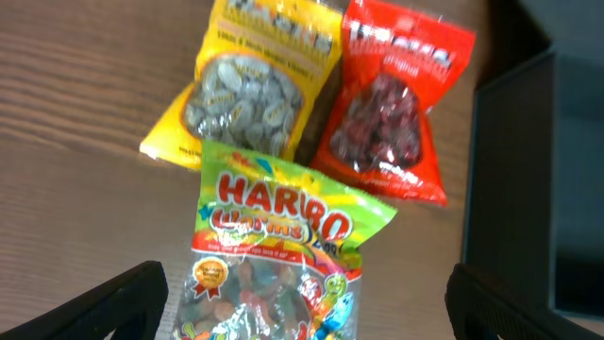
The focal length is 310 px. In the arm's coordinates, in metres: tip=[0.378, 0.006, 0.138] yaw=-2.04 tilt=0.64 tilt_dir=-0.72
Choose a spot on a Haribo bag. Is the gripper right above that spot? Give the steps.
Haribo bag: pixel (286, 222)
Spot straight below the gripper: (270, 244)
Error right in the picture ≈ 0.011 m
Error up in the picture ≈ 0.017 m
Picture right, in the arm's axes = (cos(yaw), sin(yaw)) = (cos(-2.04), sin(-2.04)) = (-0.452, -0.892)
Picture up, in the arm's axes = (-sin(yaw), cos(yaw)) = (0.892, -0.452)
Move = error right × picture right + error up × picture up = 0.011 × (-0.452, -0.892) + 0.017 × (0.892, -0.452) = (0.010, -0.017) m
New position = tip + move = (0.378, 0.006) + (0.010, -0.017) = (0.388, -0.011) m
Length of the move = √(0.010² + (-0.017)²) = 0.01972 m
Lined up (within 0.02 m)? 0.01972 < 0.02, so yes
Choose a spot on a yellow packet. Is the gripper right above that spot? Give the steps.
Yellow packet: pixel (269, 55)
Spot straight below the gripper: (270, 244)
Error right in the picture ≈ -0.006 m
Error up in the picture ≈ 0.140 m
Picture right, in the arm's axes = (cos(yaw), sin(yaw)) = (cos(-2.04), sin(-2.04)) = (-0.452, -0.892)
Picture up, in the arm's axes = (-sin(yaw), cos(yaw)) = (0.892, -0.452)
Move = error right × picture right + error up × picture up = -0.006 × (-0.452, -0.892) + 0.140 × (0.892, -0.452) = (0.128, -0.058) m
New position = tip + move = (0.378, 0.006) + (0.128, -0.058) = (0.506, -0.052) m
Length of the move = √(0.128² + (-0.058)²) = 0.141 m
Lined up (within 0.02 m)? 0.141 ≥ 0.02, so no
